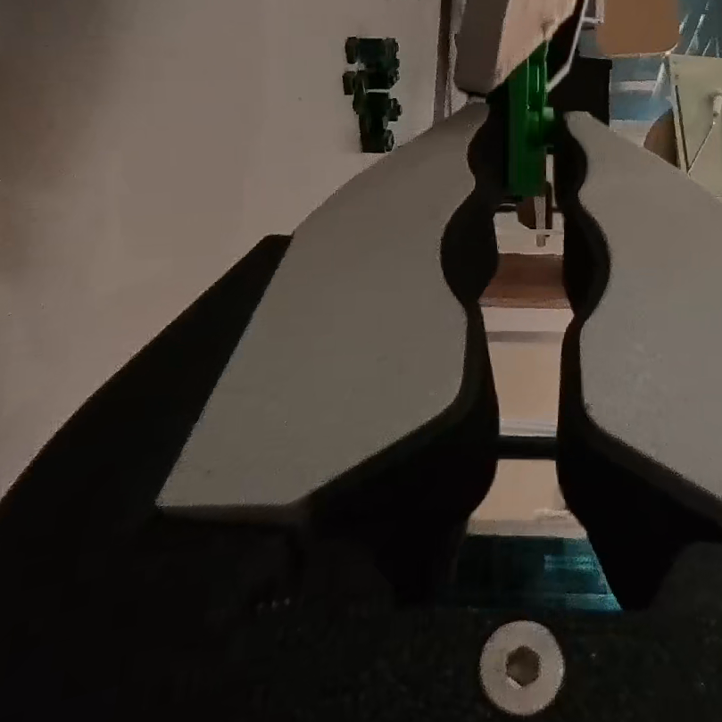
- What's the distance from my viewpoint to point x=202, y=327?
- Approximately 88mm
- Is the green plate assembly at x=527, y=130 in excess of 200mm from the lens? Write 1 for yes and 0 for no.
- 0
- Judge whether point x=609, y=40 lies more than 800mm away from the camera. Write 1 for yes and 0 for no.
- 1
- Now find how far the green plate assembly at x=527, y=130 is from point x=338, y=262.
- Approximately 47mm
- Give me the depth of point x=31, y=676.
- Approximately 67mm
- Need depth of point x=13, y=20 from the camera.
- Approximately 113mm
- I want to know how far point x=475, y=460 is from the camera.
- Approximately 80mm
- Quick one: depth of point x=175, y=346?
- Approximately 87mm
